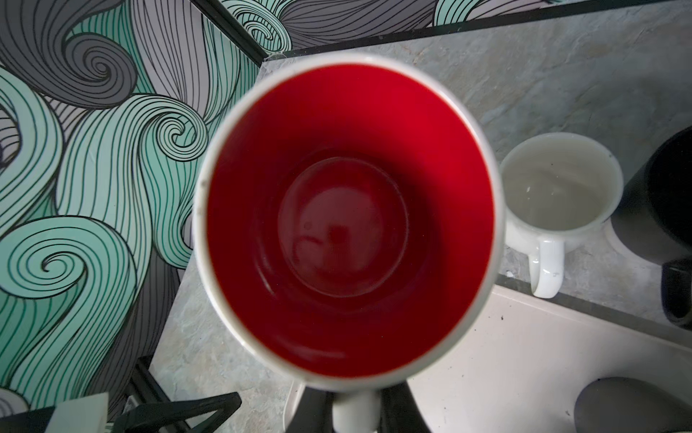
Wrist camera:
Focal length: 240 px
Of pixel x=456, y=104 and pixel x=186, y=181, which sits deeper in the scene?
pixel x=186, y=181

Which is the far one, pixel x=148, y=197 or pixel x=612, y=116?
pixel x=148, y=197

Between pixel x=146, y=315 and pixel x=621, y=363, what's closest to the camera?
pixel x=621, y=363

